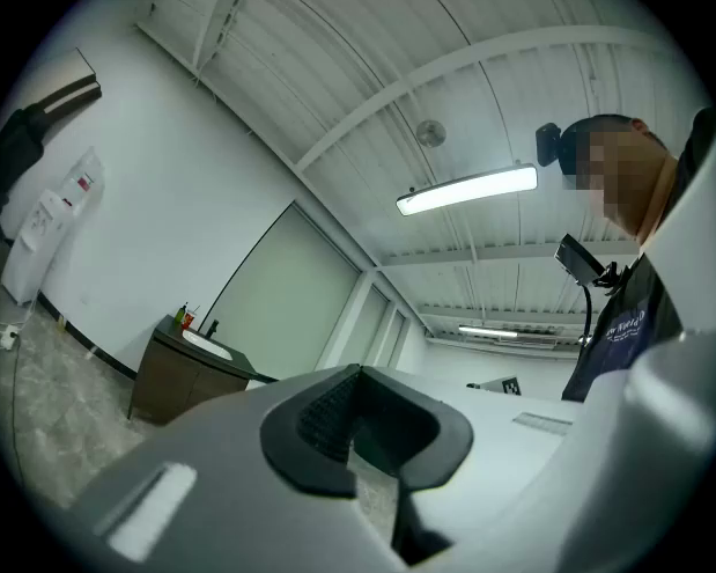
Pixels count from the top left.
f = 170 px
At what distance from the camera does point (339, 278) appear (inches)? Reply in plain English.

Point (339, 278) has a depth from the camera of 104.4 inches.

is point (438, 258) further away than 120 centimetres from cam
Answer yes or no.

Yes

